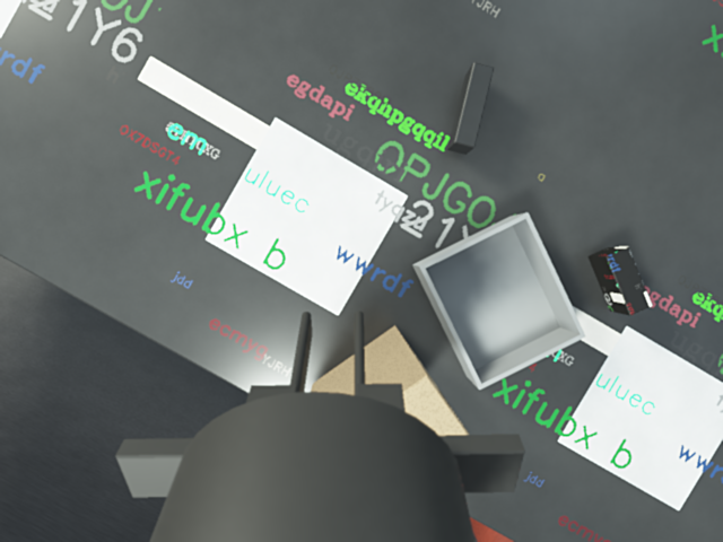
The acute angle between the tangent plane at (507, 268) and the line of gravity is 90 deg.
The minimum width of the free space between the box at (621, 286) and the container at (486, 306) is 4.3 cm.
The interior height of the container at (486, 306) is 3.4 cm.
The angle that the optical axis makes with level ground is 87 deg.
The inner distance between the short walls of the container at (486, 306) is 10.1 cm.
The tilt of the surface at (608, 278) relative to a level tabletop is 89 deg.
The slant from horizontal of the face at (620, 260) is 0 deg.
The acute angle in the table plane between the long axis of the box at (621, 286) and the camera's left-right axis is 66 deg.
